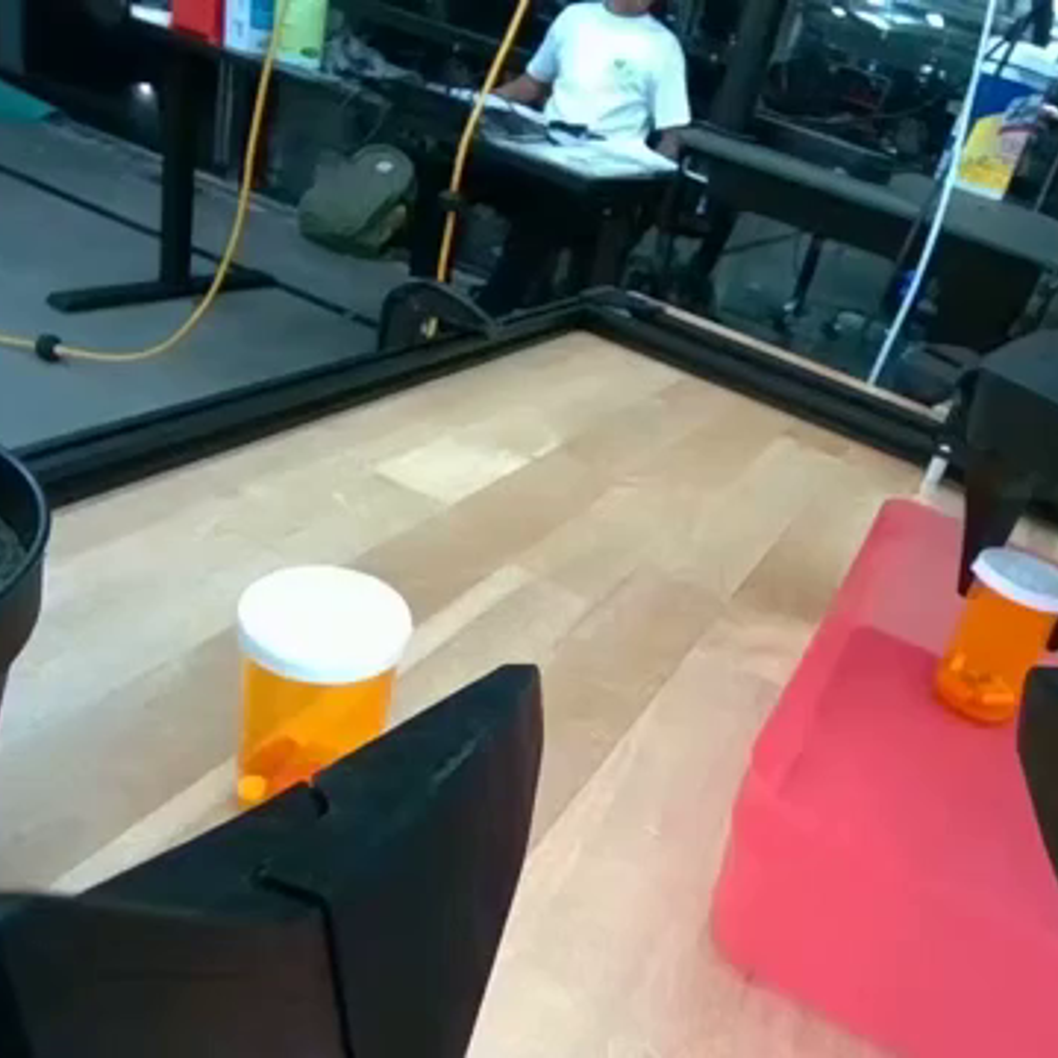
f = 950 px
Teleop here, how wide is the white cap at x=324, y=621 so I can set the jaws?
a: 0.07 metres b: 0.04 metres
b: 0.04 metres
